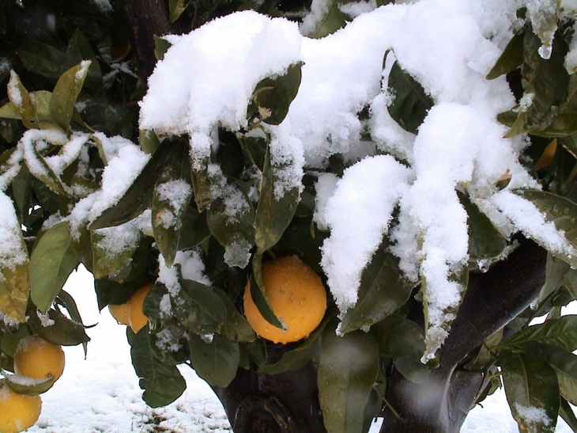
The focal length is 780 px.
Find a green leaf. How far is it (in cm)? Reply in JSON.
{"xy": [171, 202], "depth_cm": 60.4}
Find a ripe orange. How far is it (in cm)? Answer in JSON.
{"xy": [288, 300], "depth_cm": 72.1}
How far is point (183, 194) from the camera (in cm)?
61.1
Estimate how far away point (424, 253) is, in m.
0.541
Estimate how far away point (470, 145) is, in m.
0.577
